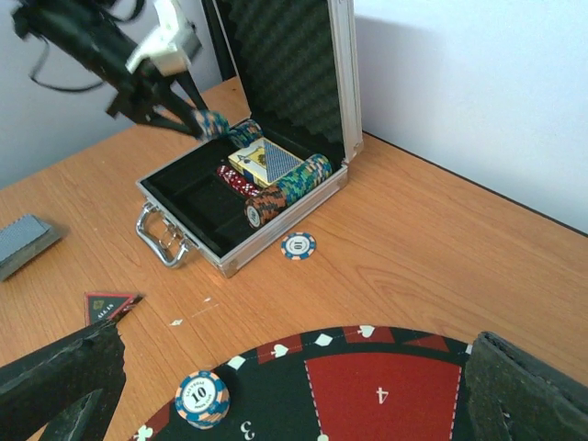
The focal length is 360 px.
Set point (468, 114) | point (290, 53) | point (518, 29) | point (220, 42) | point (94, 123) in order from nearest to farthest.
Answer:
point (518, 29)
point (290, 53)
point (468, 114)
point (94, 123)
point (220, 42)

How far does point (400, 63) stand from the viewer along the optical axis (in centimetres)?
46.8

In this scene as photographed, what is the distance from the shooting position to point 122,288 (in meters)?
0.409

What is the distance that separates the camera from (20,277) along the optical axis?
43.8 centimetres

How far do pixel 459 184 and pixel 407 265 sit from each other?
150 millimetres

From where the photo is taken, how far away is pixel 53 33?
14.20 inches

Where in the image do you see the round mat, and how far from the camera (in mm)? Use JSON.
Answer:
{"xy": [413, 367], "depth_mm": 311}

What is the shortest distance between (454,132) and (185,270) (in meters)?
0.378

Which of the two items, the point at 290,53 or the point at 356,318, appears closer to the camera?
the point at 356,318

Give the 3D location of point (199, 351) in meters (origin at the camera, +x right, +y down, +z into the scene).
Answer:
(-0.091, 0.128, 0.347)

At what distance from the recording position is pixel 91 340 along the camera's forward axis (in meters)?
0.082

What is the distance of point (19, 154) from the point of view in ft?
2.047

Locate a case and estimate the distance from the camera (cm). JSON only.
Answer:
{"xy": [342, 91], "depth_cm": 38.1}

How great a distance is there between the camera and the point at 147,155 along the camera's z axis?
589 millimetres

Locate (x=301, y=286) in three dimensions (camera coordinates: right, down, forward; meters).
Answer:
(0.009, 0.072, 0.385)

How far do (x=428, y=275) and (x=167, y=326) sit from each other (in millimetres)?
276

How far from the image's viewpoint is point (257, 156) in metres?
0.502

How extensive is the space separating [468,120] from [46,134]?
0.685m

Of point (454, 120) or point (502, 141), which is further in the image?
point (454, 120)
